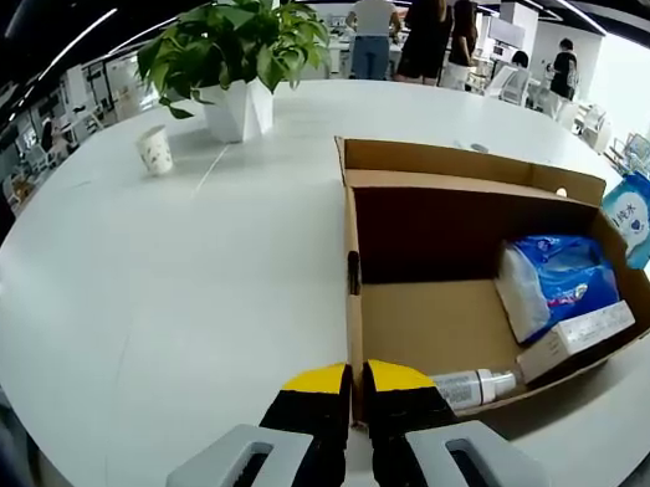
Q: How far is pixel (456, 324) from me, looking through this camera?
A. 123 mm
B. 76 mm
C. 197 mm
A: C
Q: how far away is the shoe box at (450, 324) from the camera in this shot
A. 130 mm
B. 301 mm
C. 198 mm
D. 459 mm
A: C
Q: Please compare pixel (235, 329) and pixel (164, 246) and say which is nearer to the camera.
A. pixel (164, 246)
B. pixel (235, 329)
A: B
